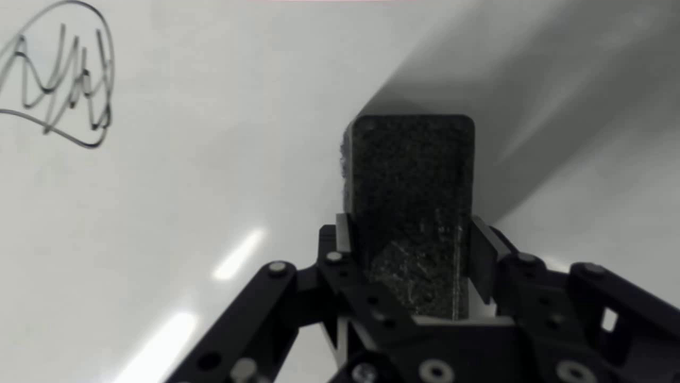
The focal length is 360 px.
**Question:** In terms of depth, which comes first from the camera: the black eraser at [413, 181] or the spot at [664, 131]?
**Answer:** Going with the black eraser at [413, 181].

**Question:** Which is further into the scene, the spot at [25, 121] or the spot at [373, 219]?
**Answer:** That would be the spot at [25, 121].

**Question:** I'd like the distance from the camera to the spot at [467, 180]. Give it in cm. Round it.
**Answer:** Around 15cm.

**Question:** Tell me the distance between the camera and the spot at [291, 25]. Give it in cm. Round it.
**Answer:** 17cm.

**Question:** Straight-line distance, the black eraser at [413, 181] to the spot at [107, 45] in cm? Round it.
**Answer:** The distance is about 15cm.

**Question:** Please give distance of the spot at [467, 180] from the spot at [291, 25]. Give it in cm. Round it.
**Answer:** Roughly 11cm in a straight line.

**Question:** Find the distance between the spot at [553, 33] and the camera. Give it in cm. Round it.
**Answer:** I'd say 17cm.

